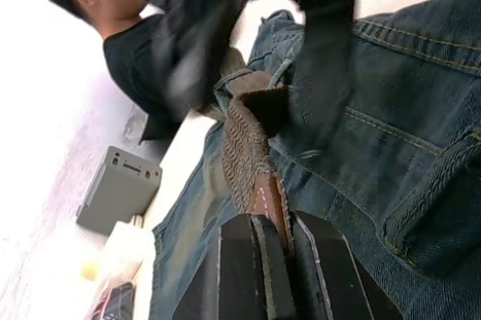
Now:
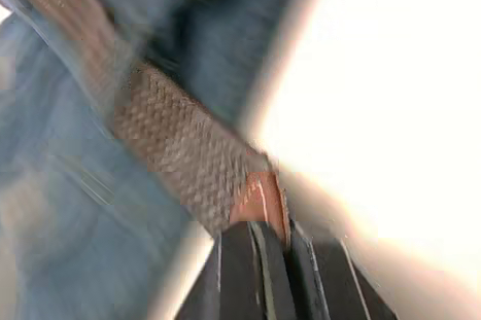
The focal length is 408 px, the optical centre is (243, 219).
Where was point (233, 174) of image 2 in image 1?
moved
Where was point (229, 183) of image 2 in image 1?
moved
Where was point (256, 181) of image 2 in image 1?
moved
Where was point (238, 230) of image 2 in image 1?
on the gripper
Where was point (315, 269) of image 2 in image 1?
on the gripper
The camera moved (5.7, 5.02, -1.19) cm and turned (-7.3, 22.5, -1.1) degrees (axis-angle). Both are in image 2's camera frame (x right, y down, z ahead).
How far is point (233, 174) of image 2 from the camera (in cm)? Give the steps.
Match in image 1: it moved, so can't triangulate
Estimated depth ≈ 11.5 cm
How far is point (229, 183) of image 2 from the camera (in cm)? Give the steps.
Match in image 1: it moved, so can't triangulate
Estimated depth ≈ 11.5 cm
